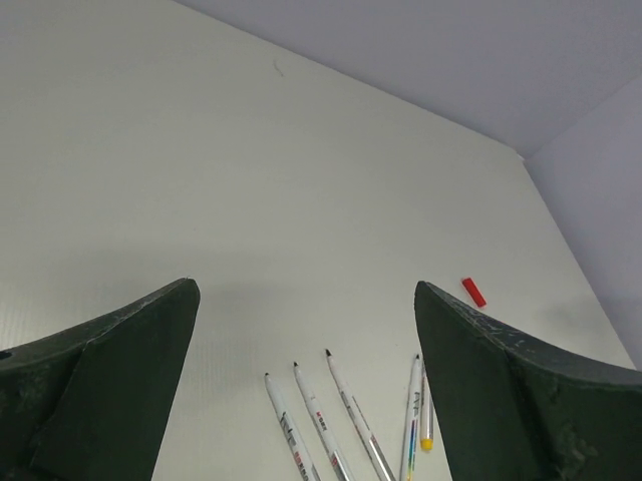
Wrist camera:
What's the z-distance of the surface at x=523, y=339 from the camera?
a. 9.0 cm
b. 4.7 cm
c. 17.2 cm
a
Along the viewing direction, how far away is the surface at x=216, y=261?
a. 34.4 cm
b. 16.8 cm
a
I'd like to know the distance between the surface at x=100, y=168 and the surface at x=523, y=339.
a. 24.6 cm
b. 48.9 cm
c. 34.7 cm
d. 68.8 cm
c
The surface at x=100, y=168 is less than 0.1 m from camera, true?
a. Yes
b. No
b
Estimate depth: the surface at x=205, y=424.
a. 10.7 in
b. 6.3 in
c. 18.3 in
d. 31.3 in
a
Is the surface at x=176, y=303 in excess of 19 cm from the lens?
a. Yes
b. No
b
